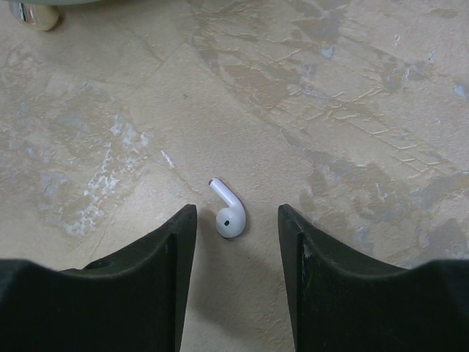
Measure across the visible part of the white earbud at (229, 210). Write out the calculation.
Real span ≈ 2.9 cm
Endpoints: (225, 184), (233, 237)
Apparent span = √((233 - 225)² + (237 - 184)²) = 54 px
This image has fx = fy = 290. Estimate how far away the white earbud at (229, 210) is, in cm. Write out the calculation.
Distance = focal length · real span / apparent span = 290 · 2.9 / 54 = 15.6 cm
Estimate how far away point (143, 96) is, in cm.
17.5
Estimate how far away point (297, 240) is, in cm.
10.1
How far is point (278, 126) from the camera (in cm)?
16.3
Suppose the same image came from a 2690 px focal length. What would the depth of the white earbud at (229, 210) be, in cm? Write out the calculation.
Distance = focal length · real span / apparent span = 2690 · 2.9 / 54 = 144.5 cm
